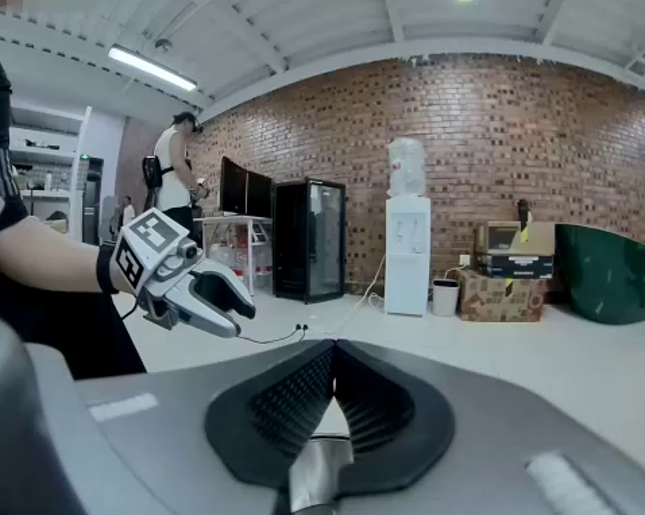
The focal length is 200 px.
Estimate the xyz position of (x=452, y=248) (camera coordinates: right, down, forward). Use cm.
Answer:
(108.0, -6.0, 149.8)

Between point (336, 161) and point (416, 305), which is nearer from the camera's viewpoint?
point (416, 305)

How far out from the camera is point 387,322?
4.195 feet

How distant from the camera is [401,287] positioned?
1349 millimetres

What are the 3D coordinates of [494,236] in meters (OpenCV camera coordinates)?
(1.141, -0.121, 1.085)

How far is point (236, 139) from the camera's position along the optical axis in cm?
234.7

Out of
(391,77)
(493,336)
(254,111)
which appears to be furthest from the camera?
(254,111)

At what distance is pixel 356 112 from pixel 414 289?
5.574 feet

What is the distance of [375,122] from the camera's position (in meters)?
1.611

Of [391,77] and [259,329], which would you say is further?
[391,77]

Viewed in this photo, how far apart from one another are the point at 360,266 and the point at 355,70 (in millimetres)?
2063

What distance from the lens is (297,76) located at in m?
1.912

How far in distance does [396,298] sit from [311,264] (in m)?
0.733

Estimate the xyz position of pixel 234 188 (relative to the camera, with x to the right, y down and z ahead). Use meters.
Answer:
(-0.771, -0.589, 1.631)

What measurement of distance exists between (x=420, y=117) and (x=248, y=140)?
6.533 feet

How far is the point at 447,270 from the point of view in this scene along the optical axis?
5.044 feet

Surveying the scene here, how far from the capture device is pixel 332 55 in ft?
5.604

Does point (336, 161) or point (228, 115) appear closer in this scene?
point (336, 161)

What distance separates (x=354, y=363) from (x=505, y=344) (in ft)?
4.180

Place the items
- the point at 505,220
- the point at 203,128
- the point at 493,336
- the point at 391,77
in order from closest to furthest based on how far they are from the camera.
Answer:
the point at 493,336 → the point at 505,220 → the point at 391,77 → the point at 203,128

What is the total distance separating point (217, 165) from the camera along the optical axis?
8.312ft

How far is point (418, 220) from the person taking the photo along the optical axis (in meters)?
1.234

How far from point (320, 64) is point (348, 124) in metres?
1.004
